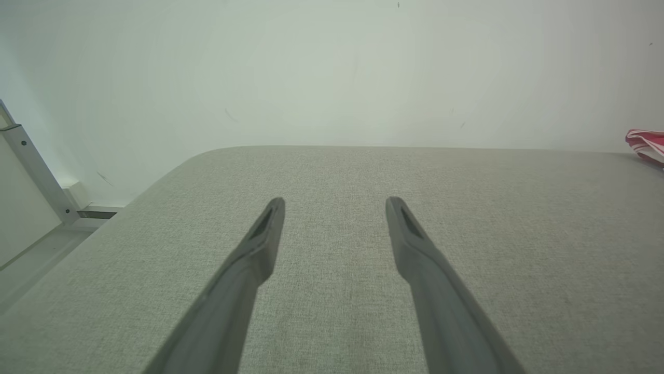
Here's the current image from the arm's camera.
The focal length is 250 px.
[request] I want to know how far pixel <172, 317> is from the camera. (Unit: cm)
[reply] 19.7 centimetres, roughly.
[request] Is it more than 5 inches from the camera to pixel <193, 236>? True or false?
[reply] true
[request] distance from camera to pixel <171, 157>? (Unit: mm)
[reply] Looks like 716 millimetres.
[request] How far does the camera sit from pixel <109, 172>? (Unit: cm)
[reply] I'd say 75.3 centimetres.
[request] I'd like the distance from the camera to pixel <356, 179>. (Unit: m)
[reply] Estimated at 0.352 metres.
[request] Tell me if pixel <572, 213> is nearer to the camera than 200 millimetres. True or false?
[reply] false
